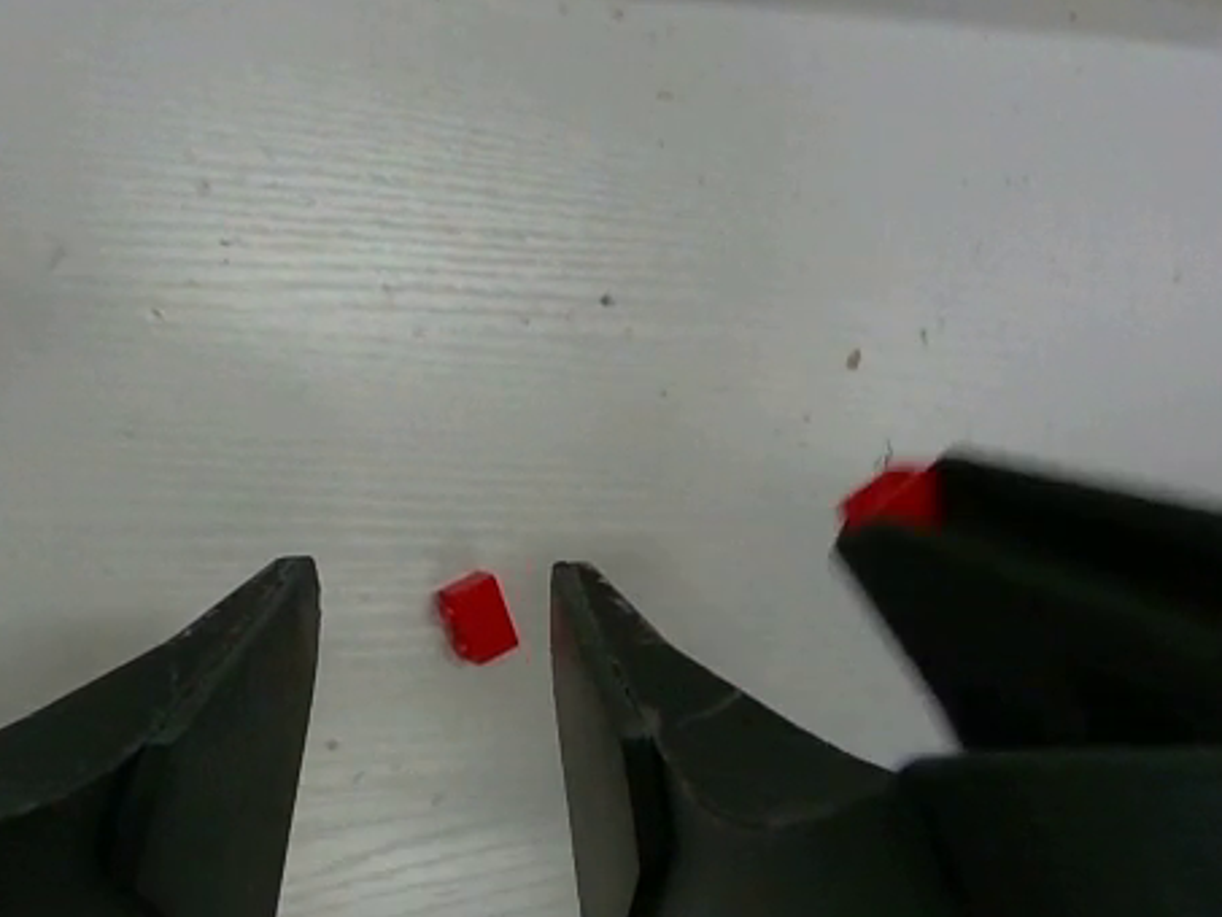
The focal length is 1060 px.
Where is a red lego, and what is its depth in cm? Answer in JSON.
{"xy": [473, 605], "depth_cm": 20.7}
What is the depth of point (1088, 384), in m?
0.293
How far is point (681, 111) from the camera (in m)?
0.235
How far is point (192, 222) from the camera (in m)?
0.191
